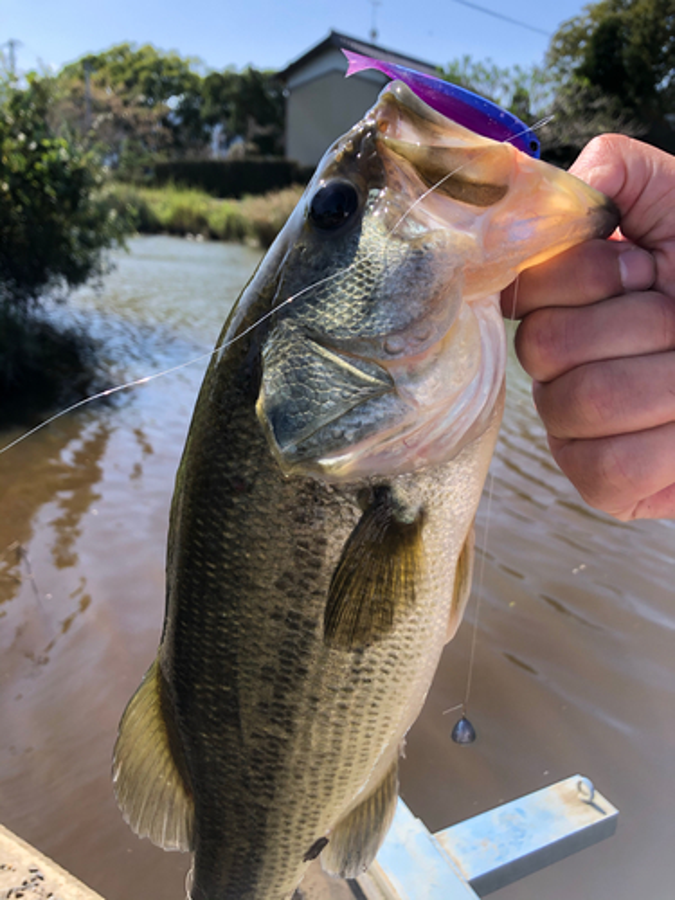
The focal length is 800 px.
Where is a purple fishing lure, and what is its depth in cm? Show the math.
Pixel: (456, 103)
Edges: (342, 51), (539, 144)
Size in the image = sqrt((539 - 342)^2 + (144 - 51)^2) = 218 px
Real size: about 8.0 cm
Distance = focal length * real size / size in the image = 800 * 8.0 / 218 = 29.4 cm
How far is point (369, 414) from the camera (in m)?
0.295
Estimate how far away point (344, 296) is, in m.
0.295
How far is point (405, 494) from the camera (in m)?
0.299
